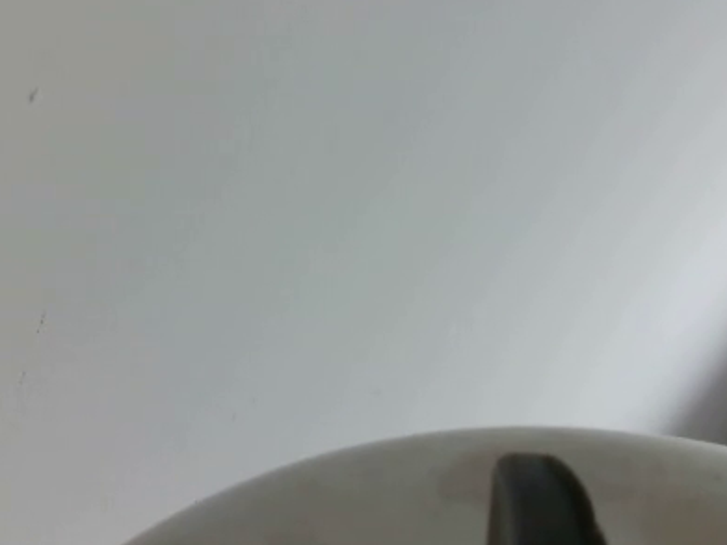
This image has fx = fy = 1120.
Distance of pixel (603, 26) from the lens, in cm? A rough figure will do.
56 cm
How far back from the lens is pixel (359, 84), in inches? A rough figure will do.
17 in
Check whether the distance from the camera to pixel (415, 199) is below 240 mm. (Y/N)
N
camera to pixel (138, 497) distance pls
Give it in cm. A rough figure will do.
50 cm
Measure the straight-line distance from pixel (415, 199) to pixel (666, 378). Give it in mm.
642 mm
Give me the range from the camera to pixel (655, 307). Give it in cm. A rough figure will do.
92 cm
